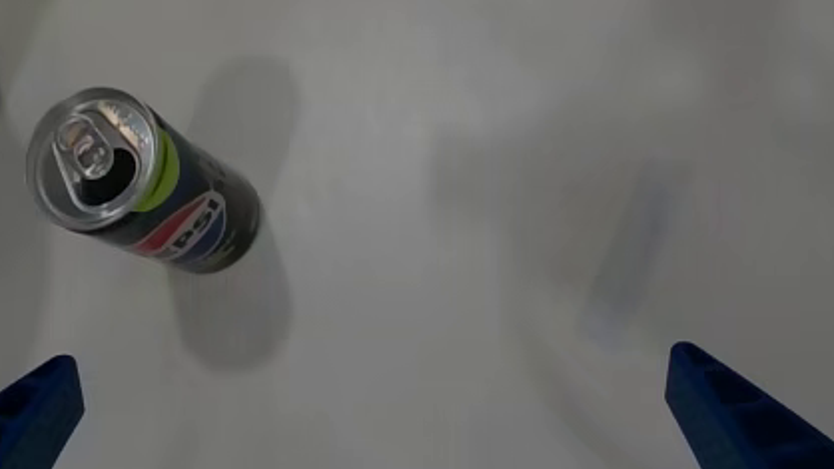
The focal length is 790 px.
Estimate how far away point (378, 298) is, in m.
0.342
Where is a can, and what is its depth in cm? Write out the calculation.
Location: (142, 188)
Edge pixels: (114, 246), (173, 128)
Span in the image = sqrt((173 - 114)**2 + (246 - 128)**2) = 132 px
Actual span ~ 4.7 cm
Depth = focal length * actual span / span in the image = 790 * 4.7 / 132 = 28.1 cm
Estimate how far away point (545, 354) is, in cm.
32.2
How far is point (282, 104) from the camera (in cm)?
37.9
